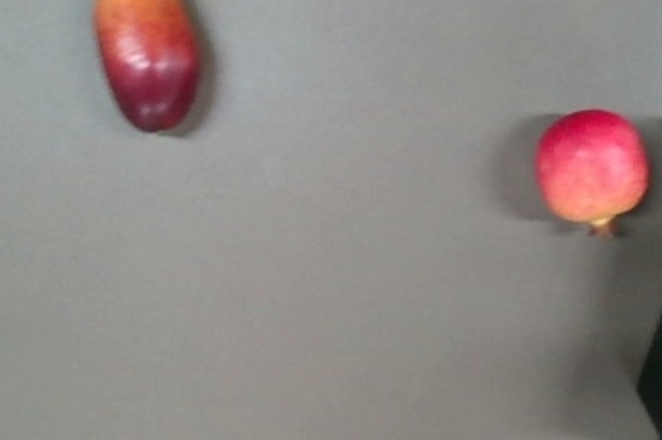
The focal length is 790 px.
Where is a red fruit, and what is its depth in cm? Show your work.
Location: (591, 163)
Opposite edges: (536, 172), (648, 172)
Span in the image = 648 - 536 = 112 px
Actual span: about 7.4 cm
Distance from the camera = focal length * actual span / span in the image = 790 * 7.4 / 112 = 52.2 cm
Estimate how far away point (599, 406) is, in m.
0.621
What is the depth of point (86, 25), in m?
0.577
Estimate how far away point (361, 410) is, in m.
0.627
